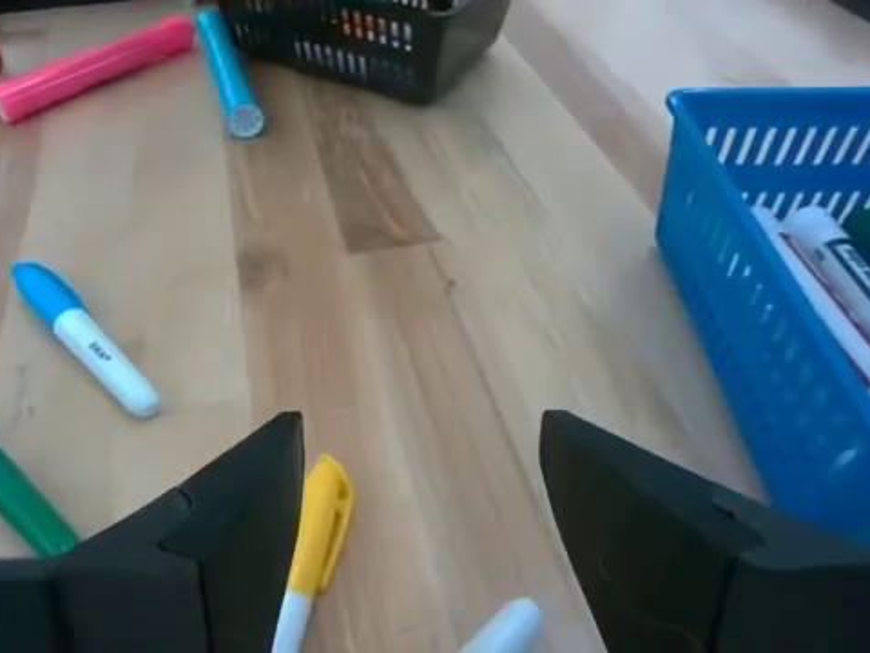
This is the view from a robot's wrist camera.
If a tape measure were stretched from the white marker at x=57, y=302 to the yellow marker at x=325, y=514, which way would it unroll in the image, left or right? Right
Suppose the frame gets spun around a half turn. Would the yellow marker at x=325, y=514 then be to the left or right of the white marker at x=57, y=302? Left
